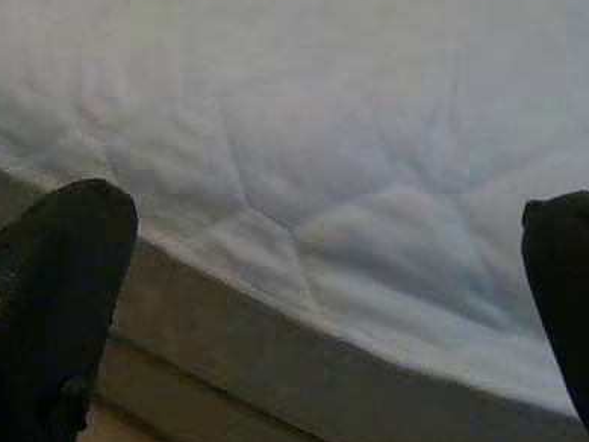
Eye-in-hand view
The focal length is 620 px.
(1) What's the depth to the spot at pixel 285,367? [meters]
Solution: 0.40 meters
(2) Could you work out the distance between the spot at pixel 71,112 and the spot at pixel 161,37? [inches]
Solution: 4 inches
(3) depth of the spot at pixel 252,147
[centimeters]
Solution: 38 centimeters
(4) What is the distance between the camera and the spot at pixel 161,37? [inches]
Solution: 18 inches
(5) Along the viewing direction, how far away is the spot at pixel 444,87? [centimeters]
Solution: 37 centimeters
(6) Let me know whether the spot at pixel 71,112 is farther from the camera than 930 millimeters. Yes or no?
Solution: no
